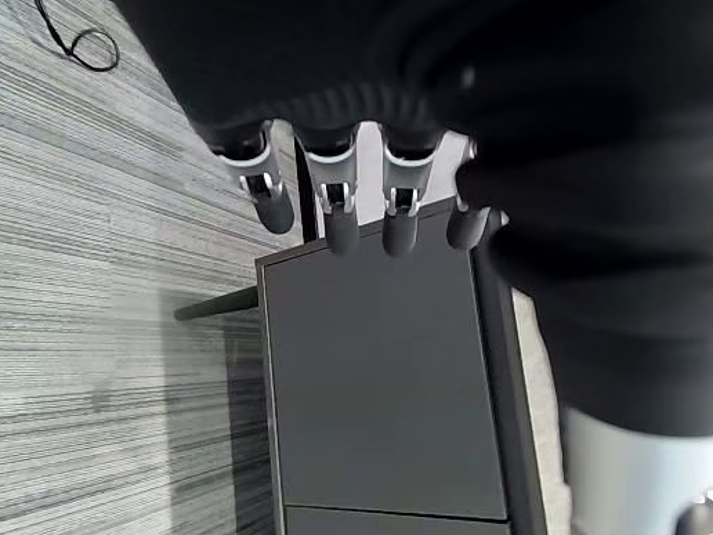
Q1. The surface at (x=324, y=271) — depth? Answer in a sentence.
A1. The z-distance from the camera to the surface at (x=324, y=271) is 62.0 cm.

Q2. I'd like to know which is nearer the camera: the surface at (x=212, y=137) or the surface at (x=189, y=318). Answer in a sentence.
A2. Comparing the surface at (x=212, y=137) and the surface at (x=189, y=318), the smaller distance from the camera belongs to the surface at (x=212, y=137).

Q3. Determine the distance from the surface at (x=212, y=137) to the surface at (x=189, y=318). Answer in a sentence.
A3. A string stretched from the surface at (x=212, y=137) to the surface at (x=189, y=318) would measure 80.8 cm.

